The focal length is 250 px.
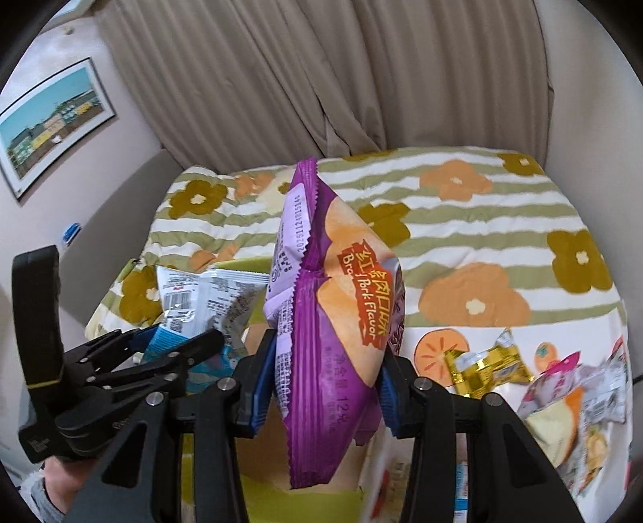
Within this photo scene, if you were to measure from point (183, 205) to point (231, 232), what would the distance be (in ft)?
1.038

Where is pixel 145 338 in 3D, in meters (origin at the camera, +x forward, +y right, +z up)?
(0.166, -0.150, -0.056)

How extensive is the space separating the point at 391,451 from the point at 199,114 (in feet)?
5.023

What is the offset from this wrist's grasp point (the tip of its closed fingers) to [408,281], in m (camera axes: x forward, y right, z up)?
(0.412, 0.195, 0.019)

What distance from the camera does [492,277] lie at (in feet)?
1.591

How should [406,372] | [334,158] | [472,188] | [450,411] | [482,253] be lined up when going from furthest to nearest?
[334,158], [472,188], [482,253], [406,372], [450,411]

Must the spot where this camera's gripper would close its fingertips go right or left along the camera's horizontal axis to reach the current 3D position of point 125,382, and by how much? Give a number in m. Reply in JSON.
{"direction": "left", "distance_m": 0.109}

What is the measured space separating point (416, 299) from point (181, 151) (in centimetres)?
146.1

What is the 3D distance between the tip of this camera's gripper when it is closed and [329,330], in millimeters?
41

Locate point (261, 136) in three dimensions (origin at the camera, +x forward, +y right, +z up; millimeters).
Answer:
(1124, -320, 714)

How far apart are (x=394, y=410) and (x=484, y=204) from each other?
0.784 m

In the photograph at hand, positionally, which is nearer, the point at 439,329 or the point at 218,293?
the point at 218,293

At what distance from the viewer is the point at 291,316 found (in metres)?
0.097

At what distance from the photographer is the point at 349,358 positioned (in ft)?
0.284

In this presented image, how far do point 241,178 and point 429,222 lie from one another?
902mm

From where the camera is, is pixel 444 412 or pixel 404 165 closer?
pixel 444 412

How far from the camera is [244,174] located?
115.3cm

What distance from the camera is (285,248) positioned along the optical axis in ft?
0.370

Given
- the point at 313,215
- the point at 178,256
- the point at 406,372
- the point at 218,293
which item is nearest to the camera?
the point at 406,372

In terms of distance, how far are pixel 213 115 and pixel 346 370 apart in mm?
1422

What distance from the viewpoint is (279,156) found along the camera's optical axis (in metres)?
1.199

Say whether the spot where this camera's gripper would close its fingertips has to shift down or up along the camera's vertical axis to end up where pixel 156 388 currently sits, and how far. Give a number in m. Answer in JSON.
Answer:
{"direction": "down", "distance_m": 0.020}

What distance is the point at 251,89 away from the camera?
3.046 ft

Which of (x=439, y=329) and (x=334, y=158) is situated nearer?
(x=439, y=329)

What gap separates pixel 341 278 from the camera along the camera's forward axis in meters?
0.105

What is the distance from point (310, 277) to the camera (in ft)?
0.345

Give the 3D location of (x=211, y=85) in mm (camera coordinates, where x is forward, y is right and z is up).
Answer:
(909, -572, 967)
